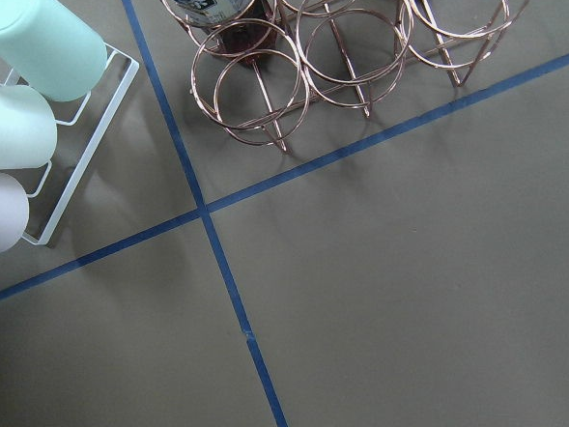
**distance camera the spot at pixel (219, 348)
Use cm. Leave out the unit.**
45.3

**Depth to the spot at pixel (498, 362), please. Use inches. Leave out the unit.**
16.1

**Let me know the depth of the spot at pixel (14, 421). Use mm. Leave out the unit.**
485

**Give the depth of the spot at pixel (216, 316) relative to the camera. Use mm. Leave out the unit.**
455

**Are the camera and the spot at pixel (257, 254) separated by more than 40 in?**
no

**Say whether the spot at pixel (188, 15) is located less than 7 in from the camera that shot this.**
no

